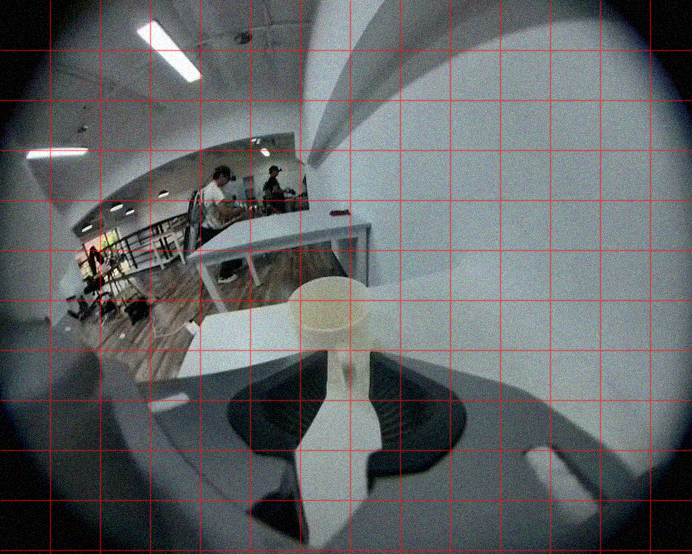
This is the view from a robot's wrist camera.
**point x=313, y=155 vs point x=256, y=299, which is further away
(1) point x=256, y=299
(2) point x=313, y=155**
(2)

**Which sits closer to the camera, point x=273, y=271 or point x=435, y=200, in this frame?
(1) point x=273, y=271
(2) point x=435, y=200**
(2)

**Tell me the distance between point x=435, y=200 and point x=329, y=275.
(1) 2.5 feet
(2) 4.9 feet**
(2)

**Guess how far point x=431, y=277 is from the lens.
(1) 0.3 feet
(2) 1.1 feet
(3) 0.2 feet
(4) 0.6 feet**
(2)

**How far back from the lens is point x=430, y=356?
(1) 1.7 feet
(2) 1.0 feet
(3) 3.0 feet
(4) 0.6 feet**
(4)

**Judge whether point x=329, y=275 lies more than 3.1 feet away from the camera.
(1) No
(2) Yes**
(2)

